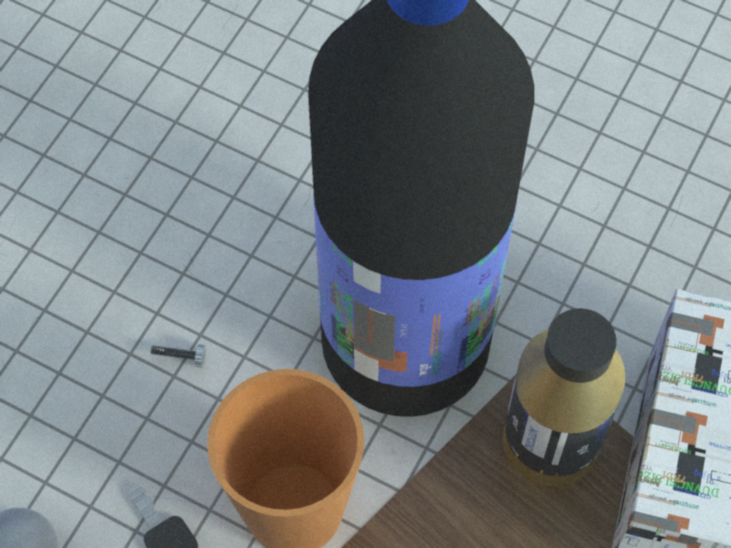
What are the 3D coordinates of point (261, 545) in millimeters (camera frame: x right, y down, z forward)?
(-51, 132, 766)

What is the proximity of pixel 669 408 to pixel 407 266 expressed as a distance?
154 mm

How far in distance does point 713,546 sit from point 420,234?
0.204 metres

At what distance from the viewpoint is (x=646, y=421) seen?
739 mm

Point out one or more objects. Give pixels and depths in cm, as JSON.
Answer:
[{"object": "cup", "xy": [287, 456], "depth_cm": 77.2}]

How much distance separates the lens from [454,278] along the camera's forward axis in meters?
0.664

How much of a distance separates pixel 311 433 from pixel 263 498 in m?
0.049

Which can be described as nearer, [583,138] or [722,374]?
[722,374]

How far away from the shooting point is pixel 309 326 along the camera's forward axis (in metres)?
0.819

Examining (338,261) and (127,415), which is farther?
(127,415)

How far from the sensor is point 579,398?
27.32 inches

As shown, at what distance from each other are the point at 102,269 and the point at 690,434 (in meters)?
0.321

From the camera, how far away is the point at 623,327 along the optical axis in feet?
2.687

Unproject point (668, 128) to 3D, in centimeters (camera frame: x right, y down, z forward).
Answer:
(16.9, -8.1, 87.4)

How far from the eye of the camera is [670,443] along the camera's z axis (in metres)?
0.709

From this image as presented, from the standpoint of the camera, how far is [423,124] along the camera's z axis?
57.3cm

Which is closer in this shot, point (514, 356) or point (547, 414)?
point (547, 414)

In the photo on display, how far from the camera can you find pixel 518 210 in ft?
2.791
